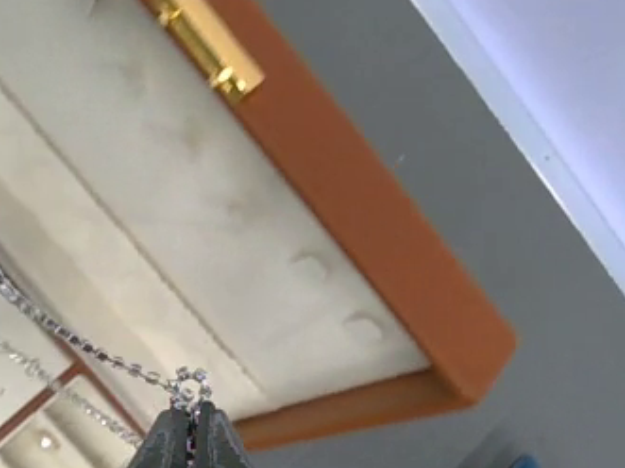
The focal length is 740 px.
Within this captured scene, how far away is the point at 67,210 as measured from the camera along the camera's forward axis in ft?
0.963

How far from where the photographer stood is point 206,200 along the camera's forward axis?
9.48 inches

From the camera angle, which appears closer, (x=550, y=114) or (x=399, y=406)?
(x=399, y=406)

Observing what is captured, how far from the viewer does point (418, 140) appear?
0.472m

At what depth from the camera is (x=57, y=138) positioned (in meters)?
0.275

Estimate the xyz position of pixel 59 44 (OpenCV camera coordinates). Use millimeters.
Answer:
(-83, -62, 243)

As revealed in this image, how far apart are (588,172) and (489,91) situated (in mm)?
85

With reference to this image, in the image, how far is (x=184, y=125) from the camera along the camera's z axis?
0.227 metres

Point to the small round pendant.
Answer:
(191, 380)

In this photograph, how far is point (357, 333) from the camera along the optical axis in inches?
9.06

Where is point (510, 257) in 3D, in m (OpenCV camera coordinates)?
(0.122, 0.016, 0.484)

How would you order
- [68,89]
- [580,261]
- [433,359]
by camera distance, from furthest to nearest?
[580,261] > [68,89] > [433,359]

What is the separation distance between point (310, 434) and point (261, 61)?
12.9 cm

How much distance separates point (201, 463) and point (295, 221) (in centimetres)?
11.7

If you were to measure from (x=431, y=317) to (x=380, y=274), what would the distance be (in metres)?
0.019

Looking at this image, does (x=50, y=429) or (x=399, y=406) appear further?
(x=50, y=429)

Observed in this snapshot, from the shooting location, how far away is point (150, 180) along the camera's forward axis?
254 millimetres

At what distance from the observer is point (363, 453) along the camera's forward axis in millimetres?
419
